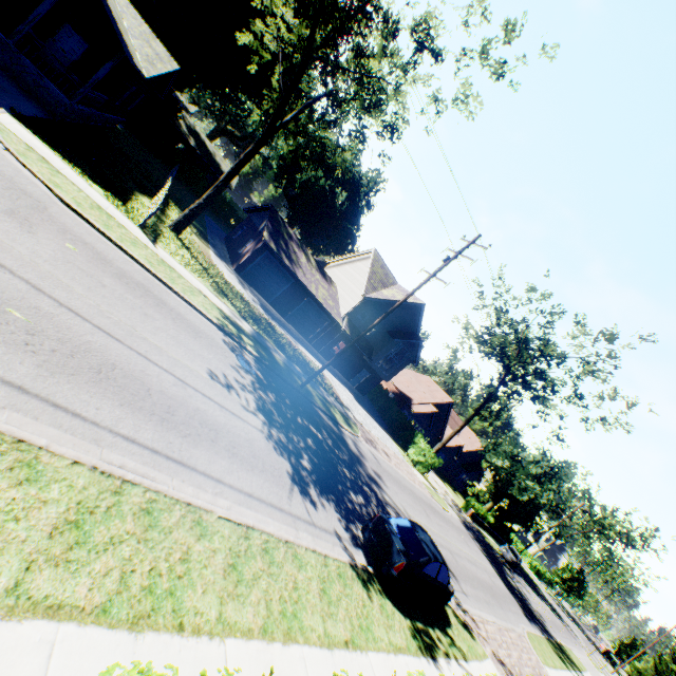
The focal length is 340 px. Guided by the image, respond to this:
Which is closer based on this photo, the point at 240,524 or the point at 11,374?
the point at 11,374

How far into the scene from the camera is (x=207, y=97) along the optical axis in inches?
2945

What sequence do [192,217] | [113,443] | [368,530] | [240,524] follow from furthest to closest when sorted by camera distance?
[192,217] → [368,530] → [240,524] → [113,443]

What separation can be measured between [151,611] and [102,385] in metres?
3.93

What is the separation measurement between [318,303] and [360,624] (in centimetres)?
2500

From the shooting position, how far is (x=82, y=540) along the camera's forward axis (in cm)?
412

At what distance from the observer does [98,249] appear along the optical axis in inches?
398

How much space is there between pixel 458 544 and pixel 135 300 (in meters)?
25.3

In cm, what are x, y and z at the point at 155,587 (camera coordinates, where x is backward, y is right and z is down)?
(-444, -239, 328)

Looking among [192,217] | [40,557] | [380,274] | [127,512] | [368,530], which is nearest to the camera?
[40,557]

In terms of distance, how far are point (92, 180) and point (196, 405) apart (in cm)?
1178

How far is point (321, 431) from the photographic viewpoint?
1574 cm

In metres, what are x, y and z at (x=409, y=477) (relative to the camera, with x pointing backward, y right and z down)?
(-25.81, 5.44, 10.69)

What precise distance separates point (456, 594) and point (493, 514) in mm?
43852

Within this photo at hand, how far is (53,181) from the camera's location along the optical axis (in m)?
10.6

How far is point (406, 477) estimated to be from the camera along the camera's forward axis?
976 inches

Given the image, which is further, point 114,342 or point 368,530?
point 368,530

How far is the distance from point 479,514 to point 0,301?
48.5 metres

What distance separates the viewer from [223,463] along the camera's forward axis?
306 inches

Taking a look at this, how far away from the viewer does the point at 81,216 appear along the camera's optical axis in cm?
1065

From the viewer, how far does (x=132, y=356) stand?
775cm

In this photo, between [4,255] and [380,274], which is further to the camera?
[380,274]

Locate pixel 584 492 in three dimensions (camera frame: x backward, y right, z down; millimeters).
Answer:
(-61531, 44899, 28170)
